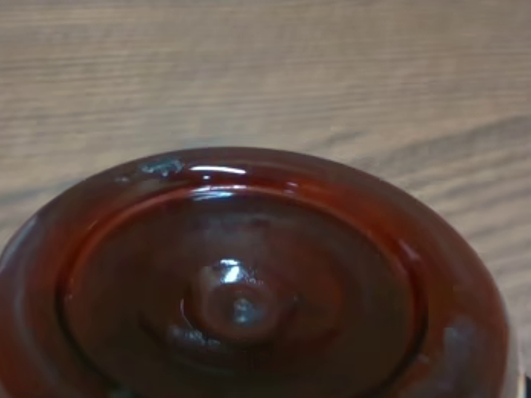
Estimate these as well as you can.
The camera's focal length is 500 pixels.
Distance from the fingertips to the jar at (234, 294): 1.7 cm.
